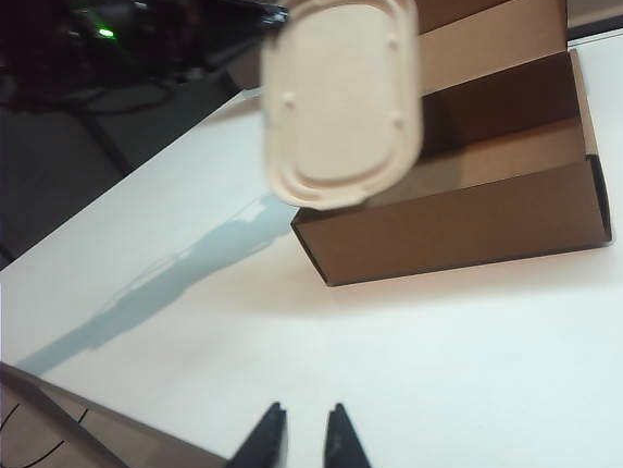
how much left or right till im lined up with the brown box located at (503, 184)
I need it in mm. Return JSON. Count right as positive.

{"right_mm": 91}

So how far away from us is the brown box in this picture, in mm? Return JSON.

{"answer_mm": 285}

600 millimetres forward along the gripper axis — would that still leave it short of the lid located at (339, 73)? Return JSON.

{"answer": false}

